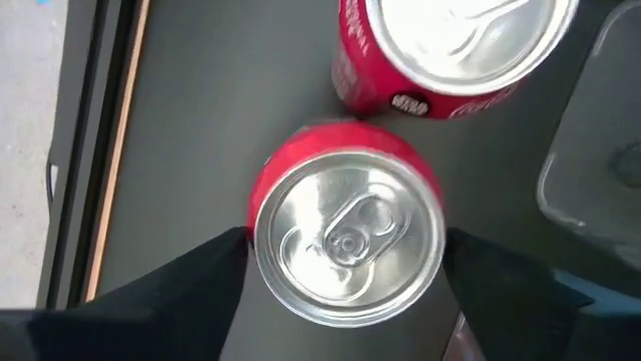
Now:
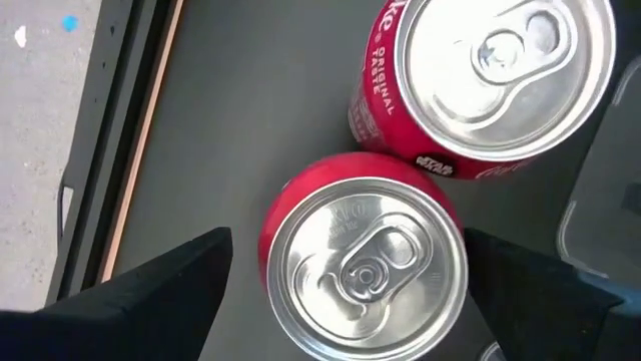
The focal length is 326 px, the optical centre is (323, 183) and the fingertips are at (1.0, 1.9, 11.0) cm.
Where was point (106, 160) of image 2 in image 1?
[88, 139]
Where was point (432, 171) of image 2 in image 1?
[407, 113]
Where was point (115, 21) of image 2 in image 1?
out of view
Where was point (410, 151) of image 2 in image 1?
[385, 91]
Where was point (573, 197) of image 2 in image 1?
[553, 147]
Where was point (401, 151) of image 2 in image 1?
[378, 95]
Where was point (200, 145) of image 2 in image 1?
[184, 115]
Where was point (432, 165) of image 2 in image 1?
[407, 106]
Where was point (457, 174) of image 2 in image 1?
[432, 113]
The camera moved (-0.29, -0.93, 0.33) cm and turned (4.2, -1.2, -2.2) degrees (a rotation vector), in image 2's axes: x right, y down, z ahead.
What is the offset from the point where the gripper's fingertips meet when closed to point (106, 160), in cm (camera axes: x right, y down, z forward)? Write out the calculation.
Match in image 1: (88, 139)
Lens distortion: small
With the camera's turn undone = (88, 139) rotated by (-4.2, 1.2, 2.2) degrees = (101, 155)
Disparity in x = 101 - 106 = -5 px, too small to triangulate
Estimated depth ≈ 19.1 cm
Right of the camera ≈ -12.9 cm
Down from the camera ≈ -1.4 cm
From the fingertips = (right, down, depth) - fingertips = (-12.9, -1.4, 19.1) - (1.0, 1.9, 11.0) = (-13.9, -3.3, 8.1) cm
Between the fingers? no
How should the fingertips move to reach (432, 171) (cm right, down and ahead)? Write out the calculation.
Match in image 1: (407, 113)
Lens distortion: small
With the camera's turn undone = (407, 113) rotated by (-4.2, 1.2, 2.2) degrees = (415, 141)
Disparity in y = 141 - 171 = -30 px
Pixels from centre = 141 - 183 = -42 px
Depth = (focal length · move down - pixels from centre · move ahead) / disparity = (326 · (-0.93) - (-42) · 0.33) / (-30) = (-303.18 - (-13.86)) / (-30) = -289.32 / (-30) = 9.6 cm
Right of the camera = (x - centre x) · depth / focal length = (432 - 323) · 9.6 / 326 = 3.2 cm
Down from the camera = (y - centre y) · depth / focal length = (171 - 183) · 9.6 / 326 = -0.4 cm
From the fingertips = (right, down, depth) - fingertips = (3.2, -0.4, 9.6) - (1.0, 1.9, 11.0) = (2.2, -2.3, -1.4) cm
Between the fingers? no
